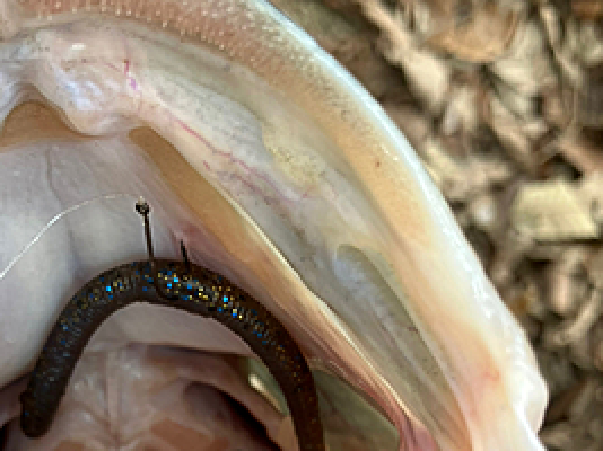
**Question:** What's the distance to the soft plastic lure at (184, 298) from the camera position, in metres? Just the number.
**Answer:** 0.317

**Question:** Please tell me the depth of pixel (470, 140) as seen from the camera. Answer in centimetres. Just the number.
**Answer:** 43.8

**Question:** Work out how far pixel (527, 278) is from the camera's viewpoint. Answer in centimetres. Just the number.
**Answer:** 44.1

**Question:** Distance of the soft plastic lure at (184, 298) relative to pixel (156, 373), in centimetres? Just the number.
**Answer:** 5.0

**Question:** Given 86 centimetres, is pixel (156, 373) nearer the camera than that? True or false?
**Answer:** True

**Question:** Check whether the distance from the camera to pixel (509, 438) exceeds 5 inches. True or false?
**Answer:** True

